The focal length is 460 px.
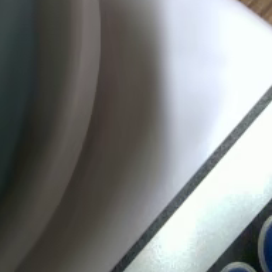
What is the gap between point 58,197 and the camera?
105 mm

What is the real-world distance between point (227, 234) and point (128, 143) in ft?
0.097

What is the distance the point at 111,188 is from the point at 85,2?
0.138ft

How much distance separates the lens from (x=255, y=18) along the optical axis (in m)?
0.100

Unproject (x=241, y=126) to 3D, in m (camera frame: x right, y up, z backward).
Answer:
(0.022, 0.002, -0.096)

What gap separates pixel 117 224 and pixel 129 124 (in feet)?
0.074

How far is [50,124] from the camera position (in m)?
0.099

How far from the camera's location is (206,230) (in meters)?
0.096

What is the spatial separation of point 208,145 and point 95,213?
29 millimetres

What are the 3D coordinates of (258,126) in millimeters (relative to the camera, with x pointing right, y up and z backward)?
(26, 2, -95)

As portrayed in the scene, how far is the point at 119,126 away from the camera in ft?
0.344

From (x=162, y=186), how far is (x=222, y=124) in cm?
1.9

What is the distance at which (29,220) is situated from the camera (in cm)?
10.2

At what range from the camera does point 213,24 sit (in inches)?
4.03

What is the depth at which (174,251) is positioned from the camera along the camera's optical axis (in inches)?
3.82

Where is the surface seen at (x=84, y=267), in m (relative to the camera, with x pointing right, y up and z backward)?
(-0.011, -0.029, -0.102)

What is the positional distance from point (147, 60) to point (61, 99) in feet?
0.069

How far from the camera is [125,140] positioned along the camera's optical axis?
0.104 metres
